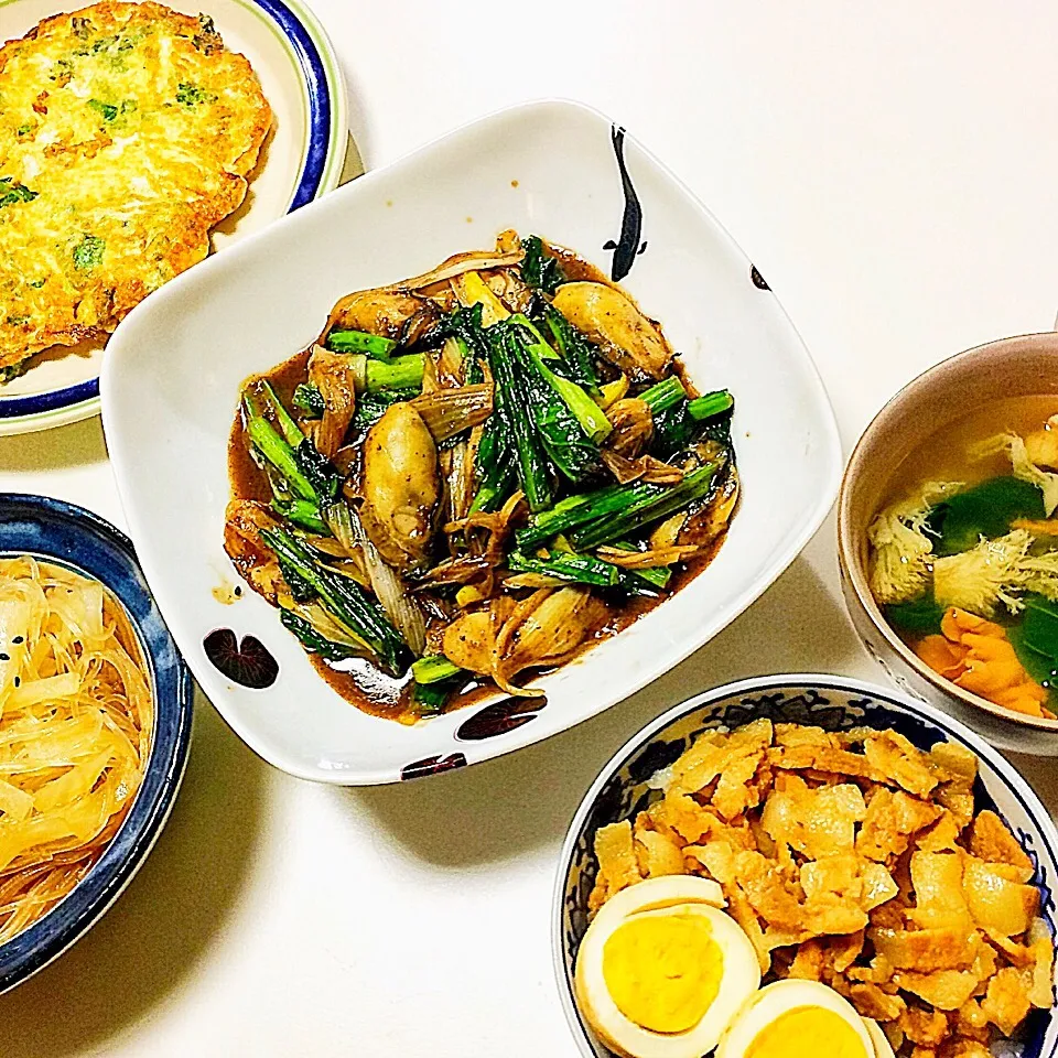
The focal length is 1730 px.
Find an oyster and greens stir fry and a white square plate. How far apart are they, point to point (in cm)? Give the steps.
Oyster and greens stir fry: pixel (476, 478), depth ≈ 46.9 cm
White square plate: pixel (395, 245), depth ≈ 50.0 cm
Difference across the image ≈ 7.3 cm
Depth difference = 50.0 − 46.9 = 3.1 cm
Straight-line distance = √(difference across the image² + depth difference²) = √(7.3² + 3.1²) = 7.9 cm
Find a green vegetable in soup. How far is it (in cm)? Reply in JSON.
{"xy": [983, 513], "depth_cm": 45.0}
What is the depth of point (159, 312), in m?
0.47
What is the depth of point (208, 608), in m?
0.46
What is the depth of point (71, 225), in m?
0.54
